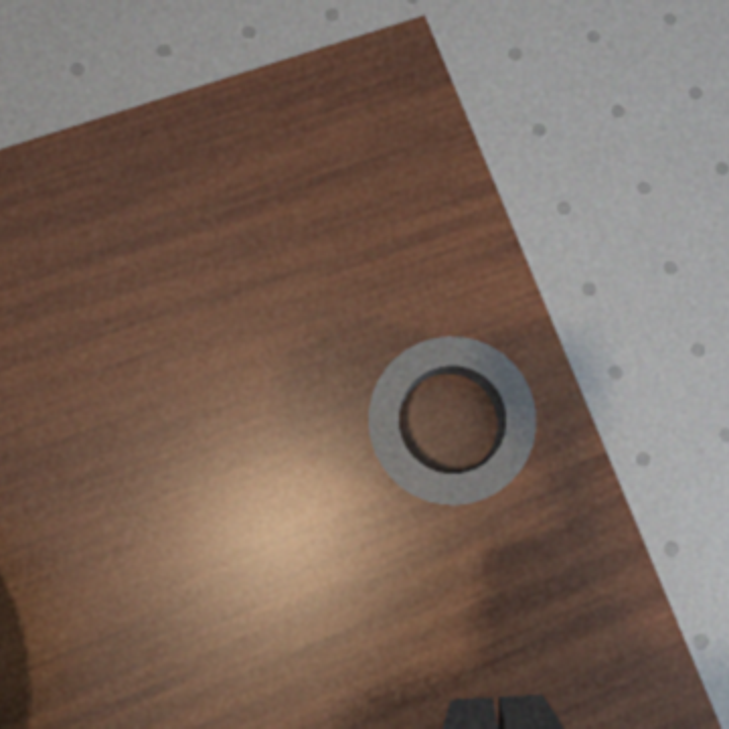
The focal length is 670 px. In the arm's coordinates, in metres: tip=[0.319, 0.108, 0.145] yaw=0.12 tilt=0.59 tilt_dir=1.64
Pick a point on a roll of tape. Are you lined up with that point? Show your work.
Roll of tape: pixel (501, 395)
Going straight down, the gripper lands at: (443, 592)
Offset right in the picture ≈ 0.019 m
Offset up in the picture ≈ 0.058 m
Picture right, in the arm's axes = (cos(yaw), sin(yaw)) = (cos(0.12), sin(0.12)) = (0.993, 0.120)
Picture up, in the arm's axes = (-sin(yaw), cos(yaw)) = (-0.120, 0.993)
Move = offset right × picture right + offset up × picture up = 0.019 × (0.993, 0.120) + 0.058 × (-0.120, 0.993) = (0.012, 0.060) m
New position = tip + move = (0.319, 0.108) + (0.012, 0.060) = (0.331, 0.168) m
Distance to move = √(0.012² + 0.060²) = 0.061 m
Lined up (within 0.02 m)? 0.061 ≥ 0.02, so no
